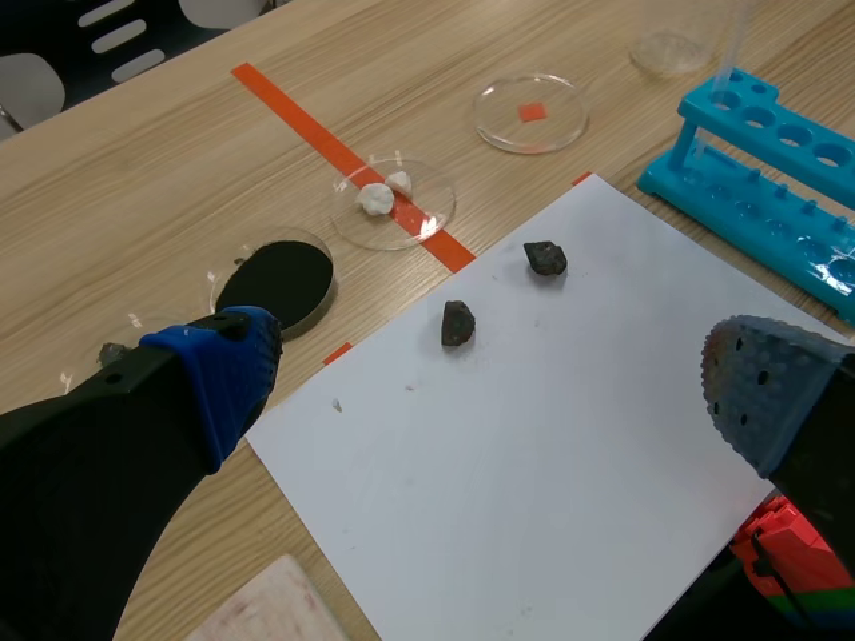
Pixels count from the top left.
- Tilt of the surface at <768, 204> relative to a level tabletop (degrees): 6
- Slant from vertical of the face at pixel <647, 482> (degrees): 90
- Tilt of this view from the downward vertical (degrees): 32
